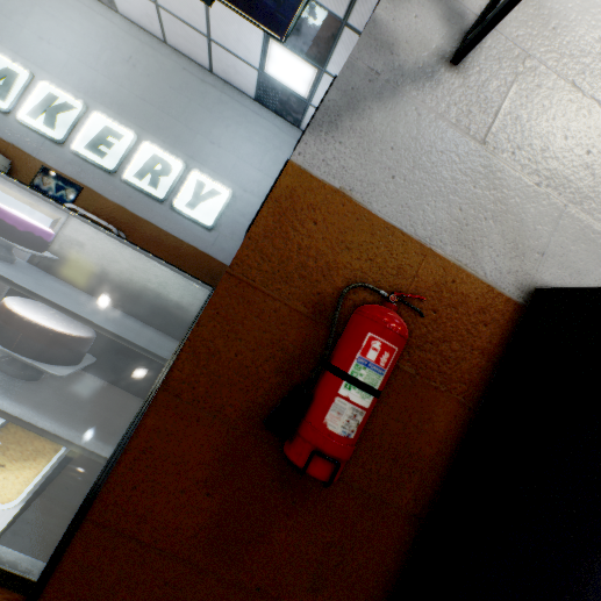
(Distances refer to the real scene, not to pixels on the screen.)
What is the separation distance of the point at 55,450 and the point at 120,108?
6212 mm

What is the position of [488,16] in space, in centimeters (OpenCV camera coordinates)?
(63, -95, 122)

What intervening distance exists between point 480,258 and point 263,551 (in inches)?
51.2

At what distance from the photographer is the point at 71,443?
134 cm

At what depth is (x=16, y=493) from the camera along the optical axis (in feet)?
4.57

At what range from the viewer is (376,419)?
4.45ft

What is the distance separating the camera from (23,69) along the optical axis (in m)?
5.74

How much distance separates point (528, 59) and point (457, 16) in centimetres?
34

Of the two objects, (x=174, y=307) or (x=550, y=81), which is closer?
(x=550, y=81)

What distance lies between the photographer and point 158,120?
20.4ft

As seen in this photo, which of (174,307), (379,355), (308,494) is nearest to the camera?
(379,355)

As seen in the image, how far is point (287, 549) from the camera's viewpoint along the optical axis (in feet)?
4.26

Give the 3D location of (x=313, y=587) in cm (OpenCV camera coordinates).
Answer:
(4, 98, 132)

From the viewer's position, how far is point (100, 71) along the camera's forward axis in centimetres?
601

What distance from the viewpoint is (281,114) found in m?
6.51

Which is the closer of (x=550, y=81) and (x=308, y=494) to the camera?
(x=308, y=494)

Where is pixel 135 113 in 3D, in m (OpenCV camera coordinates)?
(-2.81, -3.19, 6.13)

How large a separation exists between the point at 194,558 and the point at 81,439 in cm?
59

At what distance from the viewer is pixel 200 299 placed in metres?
2.12

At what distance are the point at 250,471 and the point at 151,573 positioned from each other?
0.43m

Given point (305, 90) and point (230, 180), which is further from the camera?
point (230, 180)

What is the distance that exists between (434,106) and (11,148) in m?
6.98

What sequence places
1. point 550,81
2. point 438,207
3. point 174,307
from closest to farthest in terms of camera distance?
point 438,207
point 550,81
point 174,307
